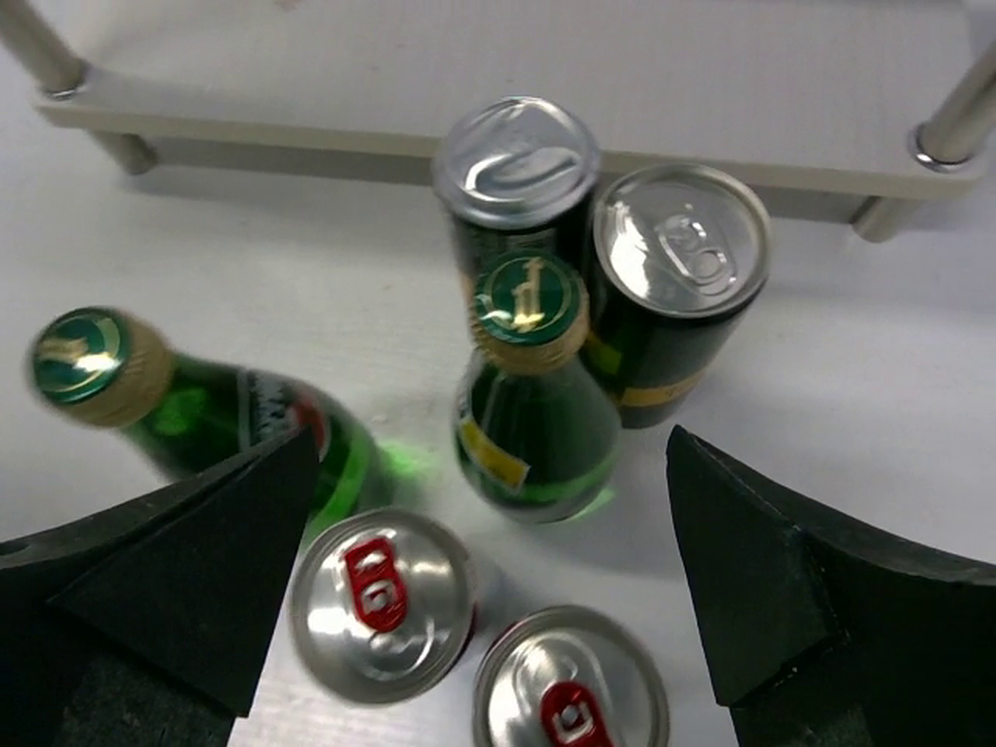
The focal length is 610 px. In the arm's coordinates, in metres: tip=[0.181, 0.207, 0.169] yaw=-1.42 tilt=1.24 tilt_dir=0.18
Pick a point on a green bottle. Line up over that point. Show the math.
Green bottle: pixel (537, 427)
Going straight down, the gripper lands at: (513, 491)
Gap right in the image ≈ 0.010 m
Gap up in the image ≈ 0.014 m
Image right, in the arm's axes = (cos(yaw), sin(yaw)) = (cos(-1.42), sin(-1.42)) = (0.150, -0.989)
Image up, in the arm's axes = (-sin(yaw), cos(yaw)) = (0.989, 0.150)
Move = gap right × image right + gap up × image up = 0.010 × (0.150, -0.989) + 0.014 × (0.989, 0.150) = (0.015, -0.008) m
Target = tip + move = (0.181, 0.207) + (0.015, -0.008) = (0.196, 0.199) m
Distance to move = √(0.015² + (-0.008)²) = 0.017 m
Lined up to begin with (within 0.02 m)? 0.017 < 0.02, so yes
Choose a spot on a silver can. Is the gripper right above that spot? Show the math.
Silver can: pixel (565, 680)
Going straight down, the gripper lands at: (513, 491)
Gap right in the image ≈ 0.016 m
Gap up in the image ≈ -0.055 m
Image right, in the arm's axes = (cos(yaw), sin(yaw)) = (cos(-1.42), sin(-1.42)) = (0.150, -0.989)
Image up, in the arm's axes = (-sin(yaw), cos(yaw)) = (0.989, 0.150)
Move = gap right × image right + gap up × image up = 0.016 × (0.150, -0.989) + (-0.055) × (0.989, 0.150) = (-0.052, -0.024) m
Target = tip + move = (0.181, 0.207) + (-0.052, -0.024) = (0.129, 0.183) m
Distance to move = √((-0.052)² + (-0.024)²) = 0.057 m
Lined up (within 0.02 m)? 0.057 ≥ 0.02, so no
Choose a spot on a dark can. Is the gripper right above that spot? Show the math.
Dark can: pixel (517, 164)
Going straight down, the gripper lands at: (513, 491)
Gap right in the image ≈ 0.006 m
Gap up in the image ≈ 0.097 m
Image right, in the arm's axes = (cos(yaw), sin(yaw)) = (cos(-1.42), sin(-1.42)) = (0.150, -0.989)
Image up, in the arm's axes = (-sin(yaw), cos(yaw)) = (0.989, 0.150)
Move = gap right × image right + gap up × image up = 0.006 × (0.150, -0.989) + 0.097 × (0.989, 0.150) = (0.097, 0.009) m
Target = tip + move = (0.181, 0.207) + (0.097, 0.009) = (0.278, 0.216) m
Distance to move = √(0.097² + 0.009²) = 0.097 m
Lined up (within 0.02 m)? 0.097 ≥ 0.02, so no
